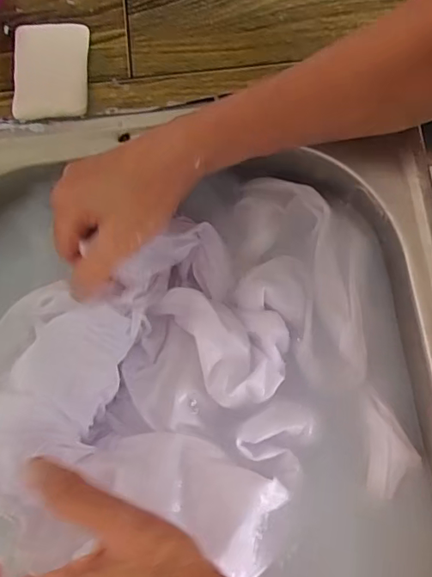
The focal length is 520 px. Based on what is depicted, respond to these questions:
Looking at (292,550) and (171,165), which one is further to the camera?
(292,550)

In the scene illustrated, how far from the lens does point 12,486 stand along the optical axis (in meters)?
0.327

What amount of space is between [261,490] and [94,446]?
11.1 centimetres

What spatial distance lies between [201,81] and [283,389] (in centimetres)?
23.1

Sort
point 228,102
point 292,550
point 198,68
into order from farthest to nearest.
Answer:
point 198,68 → point 292,550 → point 228,102

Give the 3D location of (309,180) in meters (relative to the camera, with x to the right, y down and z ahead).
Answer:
(0.072, -0.083, 0.396)

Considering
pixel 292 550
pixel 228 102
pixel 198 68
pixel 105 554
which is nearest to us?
pixel 105 554

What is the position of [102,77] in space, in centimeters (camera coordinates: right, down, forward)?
(-8.4, -15.7, 38.5)

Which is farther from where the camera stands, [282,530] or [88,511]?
[282,530]

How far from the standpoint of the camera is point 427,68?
0.293 m

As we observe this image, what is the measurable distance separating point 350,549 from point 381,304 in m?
0.161

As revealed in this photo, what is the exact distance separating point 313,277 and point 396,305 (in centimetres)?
6.5

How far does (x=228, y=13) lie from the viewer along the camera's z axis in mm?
393

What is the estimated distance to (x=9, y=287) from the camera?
38.5cm

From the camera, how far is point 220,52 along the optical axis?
385 mm

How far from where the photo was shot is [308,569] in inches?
13.40

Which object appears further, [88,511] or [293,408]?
[293,408]

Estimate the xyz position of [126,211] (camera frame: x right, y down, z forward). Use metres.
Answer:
(-0.052, -0.045, 0.305)

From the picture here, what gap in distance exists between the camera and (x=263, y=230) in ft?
1.270

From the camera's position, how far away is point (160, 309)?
37.0cm

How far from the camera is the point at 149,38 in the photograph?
0.390 meters

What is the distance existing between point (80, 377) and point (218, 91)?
22.3 centimetres

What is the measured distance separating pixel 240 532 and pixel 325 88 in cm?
27.2
